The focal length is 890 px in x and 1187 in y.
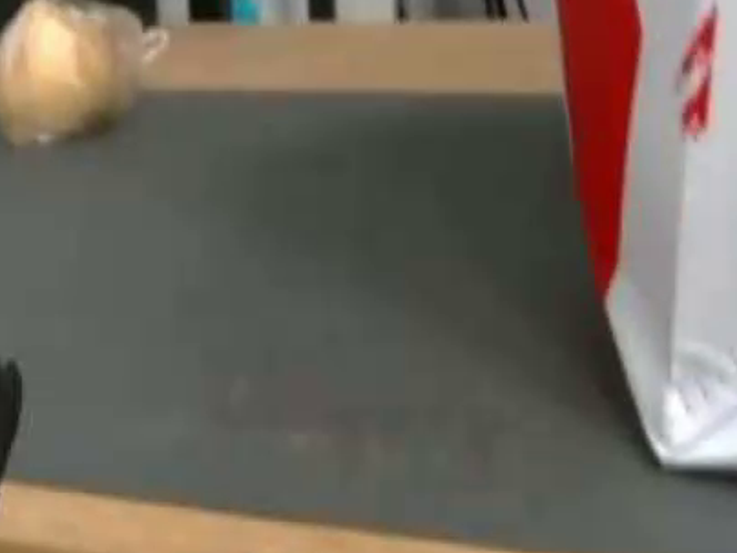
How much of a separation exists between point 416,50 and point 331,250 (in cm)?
36.1

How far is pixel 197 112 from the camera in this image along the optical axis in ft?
1.98

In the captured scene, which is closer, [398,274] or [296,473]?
[296,473]

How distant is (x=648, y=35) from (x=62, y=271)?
26.3 centimetres

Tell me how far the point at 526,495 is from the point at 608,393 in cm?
5.6

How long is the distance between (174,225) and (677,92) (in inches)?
10.47

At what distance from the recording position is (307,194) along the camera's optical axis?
46.2 cm

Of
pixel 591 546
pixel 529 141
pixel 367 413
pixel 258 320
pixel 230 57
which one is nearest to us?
pixel 591 546

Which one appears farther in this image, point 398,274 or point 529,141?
point 529,141

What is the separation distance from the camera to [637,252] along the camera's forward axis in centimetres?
25.3

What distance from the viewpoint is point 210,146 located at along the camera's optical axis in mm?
540

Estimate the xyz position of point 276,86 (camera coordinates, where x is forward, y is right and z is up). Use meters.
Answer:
(0.657, -0.067, 0.102)

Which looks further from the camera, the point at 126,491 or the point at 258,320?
the point at 258,320

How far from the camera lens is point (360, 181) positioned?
47.4cm

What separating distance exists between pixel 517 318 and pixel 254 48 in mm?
485

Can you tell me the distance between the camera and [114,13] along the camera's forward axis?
0.58 m

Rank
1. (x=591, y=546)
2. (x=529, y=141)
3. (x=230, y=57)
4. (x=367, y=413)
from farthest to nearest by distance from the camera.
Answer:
(x=230, y=57) > (x=529, y=141) > (x=367, y=413) > (x=591, y=546)

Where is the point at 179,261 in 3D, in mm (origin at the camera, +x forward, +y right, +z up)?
(400, -85, 4)

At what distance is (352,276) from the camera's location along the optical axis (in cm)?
37.8

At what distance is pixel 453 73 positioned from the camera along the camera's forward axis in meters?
0.67

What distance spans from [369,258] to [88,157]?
0.22 m

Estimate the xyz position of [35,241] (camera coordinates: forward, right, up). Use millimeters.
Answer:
(423, -160, 12)

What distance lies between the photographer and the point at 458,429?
0.28 metres
